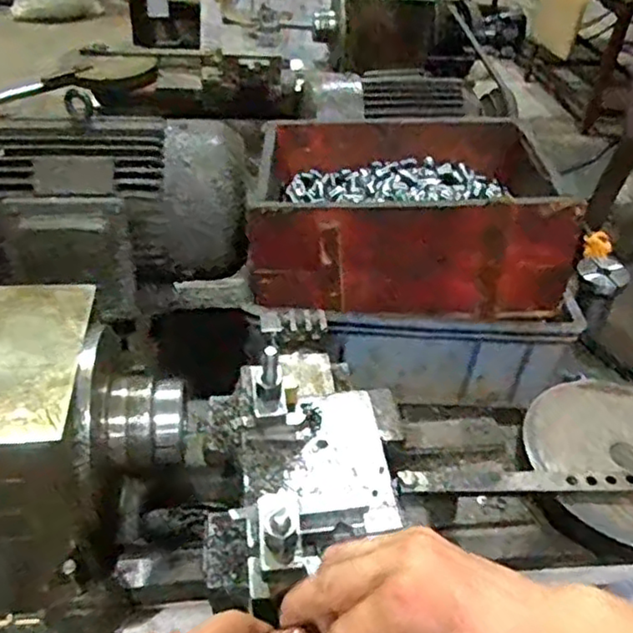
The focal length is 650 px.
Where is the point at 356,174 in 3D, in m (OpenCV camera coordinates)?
(0.053, -0.189, 0.871)

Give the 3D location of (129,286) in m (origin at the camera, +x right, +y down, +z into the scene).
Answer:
(-0.198, -0.032, 0.688)

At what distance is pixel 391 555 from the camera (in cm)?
27.3

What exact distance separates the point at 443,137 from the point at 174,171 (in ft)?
1.216

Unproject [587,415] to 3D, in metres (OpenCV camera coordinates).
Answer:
(0.270, 0.099, 0.651)

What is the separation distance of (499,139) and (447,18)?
1.904 feet

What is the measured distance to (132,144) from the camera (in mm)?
733

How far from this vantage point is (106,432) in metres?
0.468

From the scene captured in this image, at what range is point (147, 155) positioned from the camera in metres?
0.730

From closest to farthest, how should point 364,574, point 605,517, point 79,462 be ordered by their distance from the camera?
point 364,574 → point 79,462 → point 605,517

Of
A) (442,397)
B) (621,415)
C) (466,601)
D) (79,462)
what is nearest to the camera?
(466,601)

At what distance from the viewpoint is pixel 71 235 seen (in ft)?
2.117

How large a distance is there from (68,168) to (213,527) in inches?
16.52

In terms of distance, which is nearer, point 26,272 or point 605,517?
point 605,517

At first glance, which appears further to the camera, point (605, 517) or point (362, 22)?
point (362, 22)

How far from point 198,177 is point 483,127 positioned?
1.275ft

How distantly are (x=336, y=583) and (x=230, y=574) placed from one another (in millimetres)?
235

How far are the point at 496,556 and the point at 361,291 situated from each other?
312mm

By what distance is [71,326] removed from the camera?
46.6 cm

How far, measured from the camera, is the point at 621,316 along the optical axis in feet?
6.711

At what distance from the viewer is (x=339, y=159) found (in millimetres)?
885

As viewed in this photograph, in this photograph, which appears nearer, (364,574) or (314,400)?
(364,574)

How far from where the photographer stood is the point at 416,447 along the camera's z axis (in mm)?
642
